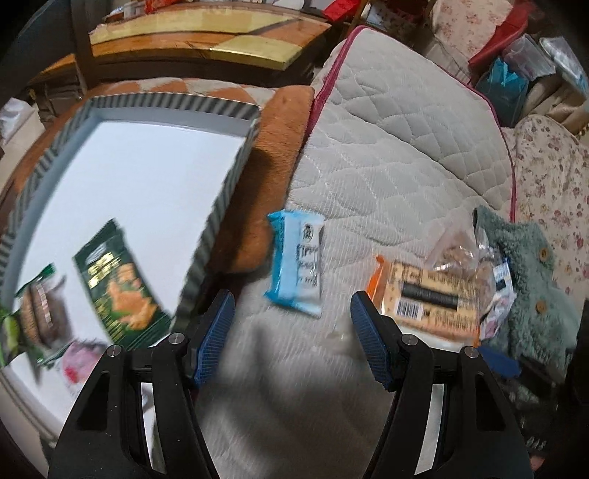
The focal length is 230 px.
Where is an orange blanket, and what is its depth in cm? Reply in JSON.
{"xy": [280, 147], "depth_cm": 22.0}
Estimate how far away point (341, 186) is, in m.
0.24
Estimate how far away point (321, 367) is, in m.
0.15
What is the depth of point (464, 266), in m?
0.20
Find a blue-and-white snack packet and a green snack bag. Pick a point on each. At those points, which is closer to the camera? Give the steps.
Blue-and-white snack packet: at (296, 264), depth ≈ 16.4 cm
Green snack bag: at (118, 284), depth ≈ 11.8 cm
Comparison: 11.8 < 16.4
Closer to the camera: green snack bag
